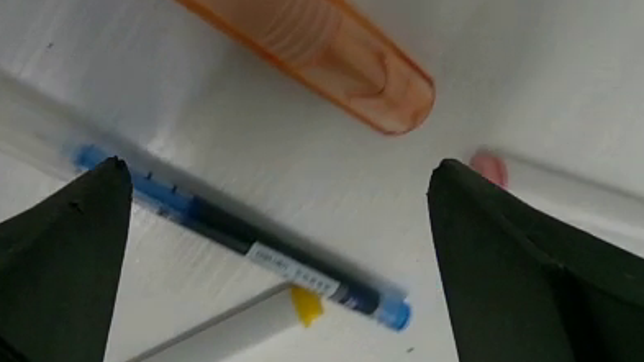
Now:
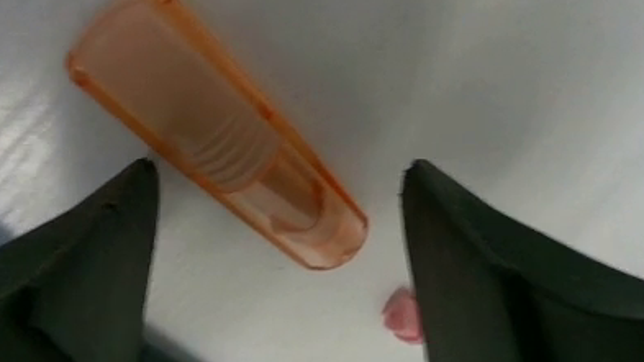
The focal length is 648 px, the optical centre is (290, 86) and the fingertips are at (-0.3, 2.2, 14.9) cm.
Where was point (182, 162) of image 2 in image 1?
[254, 45]
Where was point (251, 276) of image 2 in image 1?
[334, 147]
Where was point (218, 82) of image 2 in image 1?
out of view
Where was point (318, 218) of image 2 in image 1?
[386, 84]
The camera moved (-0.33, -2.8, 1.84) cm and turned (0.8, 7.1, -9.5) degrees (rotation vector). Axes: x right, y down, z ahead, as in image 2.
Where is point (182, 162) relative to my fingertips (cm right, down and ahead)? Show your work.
Match in image 1: (254, 45)
Lens distortion: small
With the camera's turn undone = (254, 45) rotated by (-0.8, -7.1, 9.5) degrees = (180, 41)
Parallax in y = 41 − 162 = -121 px
Pixels from centre = 41 − 86 = -45 px
Depth = (focal length × move down − pixels from centre × move ahead) ÷ parallax = (648 × (-2.8) − (-45) × 1.84) ÷ (-121) = (-1814.4 − (-82.8)) ÷ (-121) = -1731.6 ÷ (-121) = 14.3 cm
Right of the camera = (x − centre x) × depth ÷ focal length = (182 − 290) × 14.3 ÷ 648 = -2.4 cm
Down from the camera = (y − centre y) × depth ÷ focal length = (162 − 86) × 14.3 ÷ 648 = 1.7 cm
Offset = (right, down, depth) − fingertips = (-2.4, 1.7, 14.3) − (-0.3, 2.2, 14.9) = (-2.1, -0.5, -0.6) cm
Between the fingers? maybe
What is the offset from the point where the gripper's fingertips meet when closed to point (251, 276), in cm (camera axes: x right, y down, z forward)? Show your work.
Match in image 1: (334, 147)
Lens distortion: small
With the camera's turn undone = (334, 147) rotated by (-0.8, -7.1, 9.5) degrees = (243, 156)
Parallax in y = 156 − 276 = -120 px
Pixels from centre = 156 − 86 = 70 px
Depth = (focal length × move down − pixels from centre × move ahead) ÷ parallax = (648 × (-2.8) − 70 × 1.84) ÷ (-120) = (-1814.4 − 128.8) ÷ (-120) = -1943.2 ÷ (-120) = 16.2 cm
Right of the camera = (x − centre x) × depth ÷ focal length = (251 − 290) × 16.2 ÷ 648 = -1.0 cm
Down from the camera = (y − centre y) × depth ÷ focal length = (276 − 86) × 16.2 ÷ 648 = 4.8 cm
Offset = (right, down, depth) − fingertips = (-1.0, 4.8, 16.2) − (-0.3, 2.2, 14.9) = (-0.7, 2.6, 1.3) cm
Between the fingers? no
